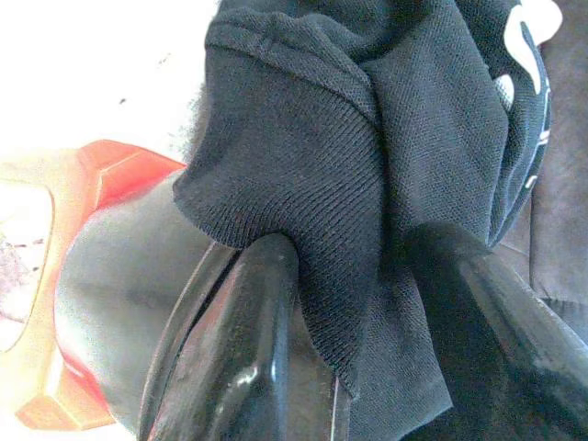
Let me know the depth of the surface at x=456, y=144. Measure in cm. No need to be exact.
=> 10
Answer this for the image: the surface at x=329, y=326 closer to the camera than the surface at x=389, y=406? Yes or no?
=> Yes
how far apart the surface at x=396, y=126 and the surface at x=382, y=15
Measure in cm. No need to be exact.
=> 4
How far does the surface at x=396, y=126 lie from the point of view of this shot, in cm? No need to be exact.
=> 10
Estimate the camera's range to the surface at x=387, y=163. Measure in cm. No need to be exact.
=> 10
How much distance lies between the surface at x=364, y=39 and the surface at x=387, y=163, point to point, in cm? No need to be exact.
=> 4
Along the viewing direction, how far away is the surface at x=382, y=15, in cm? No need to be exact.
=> 11
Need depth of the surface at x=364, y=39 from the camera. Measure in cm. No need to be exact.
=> 11
